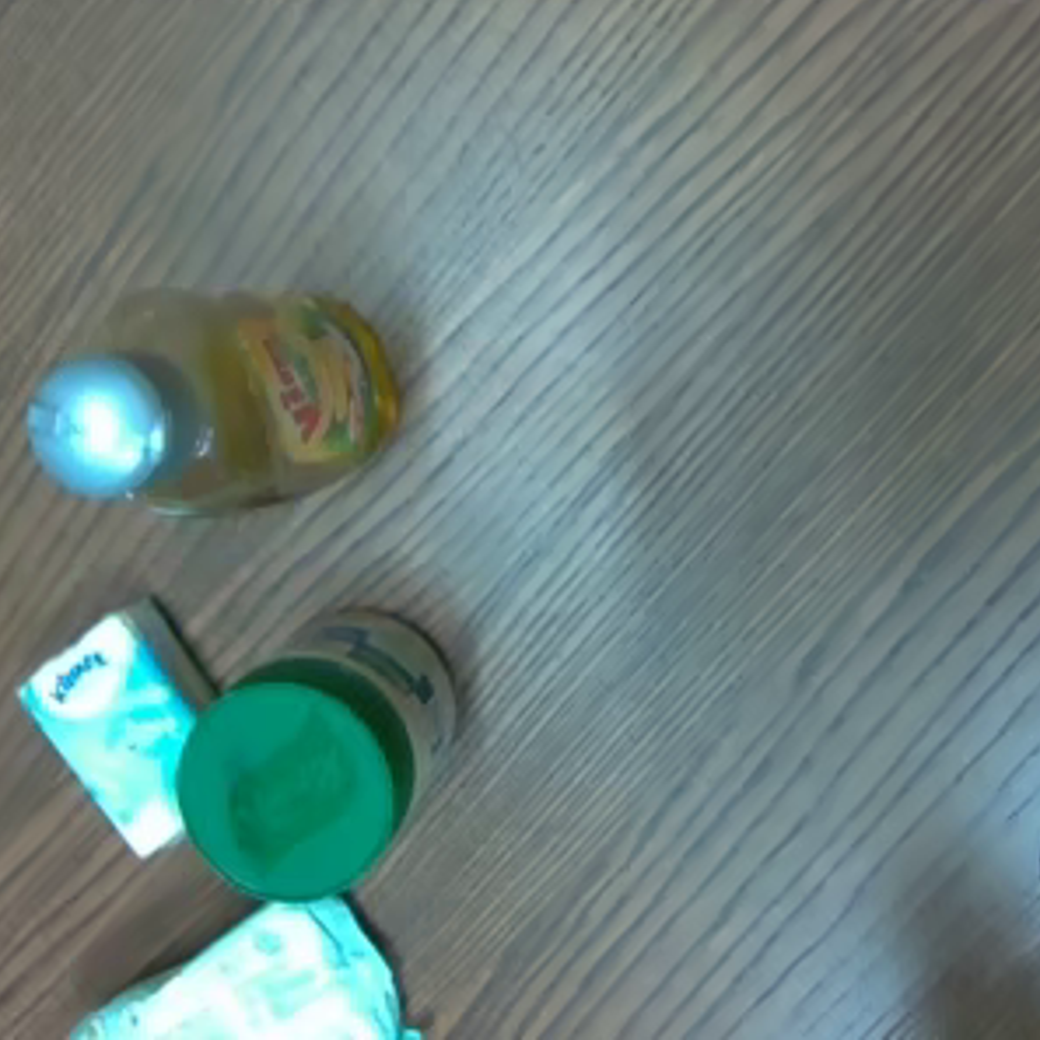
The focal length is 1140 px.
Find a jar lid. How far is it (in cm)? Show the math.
Location: (281, 772)
Edge pixels: (206, 710), (367, 871)
Size in the image = sqrt((367 - 206)**2 + (871 - 710)**2) = 228 px
Actual size ~ 6.5 cm
Depth = focal length * actual size / size in the image = 1140 * 6.5 / 228 = 32.5 cm
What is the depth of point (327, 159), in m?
0.395
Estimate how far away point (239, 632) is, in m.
0.413
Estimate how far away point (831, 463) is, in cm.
37.4
